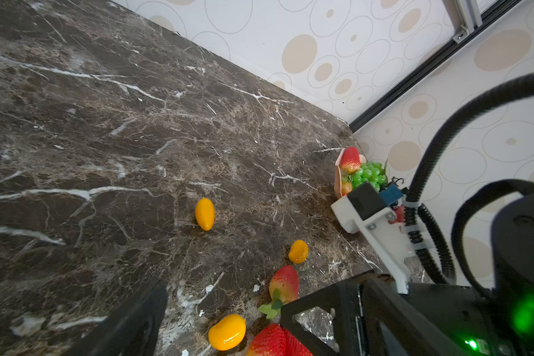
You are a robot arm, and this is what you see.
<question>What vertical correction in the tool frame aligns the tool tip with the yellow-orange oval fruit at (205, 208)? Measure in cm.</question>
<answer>Down 5.9 cm.</answer>
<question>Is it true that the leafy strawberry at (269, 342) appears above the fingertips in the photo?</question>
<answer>No.</answer>
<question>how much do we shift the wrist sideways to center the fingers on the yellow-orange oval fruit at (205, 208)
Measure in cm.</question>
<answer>Left 7.1 cm.</answer>
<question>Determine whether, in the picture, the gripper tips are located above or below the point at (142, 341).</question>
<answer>Above.</answer>
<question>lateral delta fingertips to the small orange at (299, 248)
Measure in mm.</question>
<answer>Right 58 mm.</answer>
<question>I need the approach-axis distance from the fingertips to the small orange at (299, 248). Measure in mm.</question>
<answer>171 mm.</answer>
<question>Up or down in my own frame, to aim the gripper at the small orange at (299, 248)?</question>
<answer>Down.</answer>
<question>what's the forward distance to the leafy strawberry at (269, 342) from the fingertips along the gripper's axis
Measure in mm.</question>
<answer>55 mm.</answer>
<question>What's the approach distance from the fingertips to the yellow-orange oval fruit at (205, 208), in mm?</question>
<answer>146 mm.</answer>
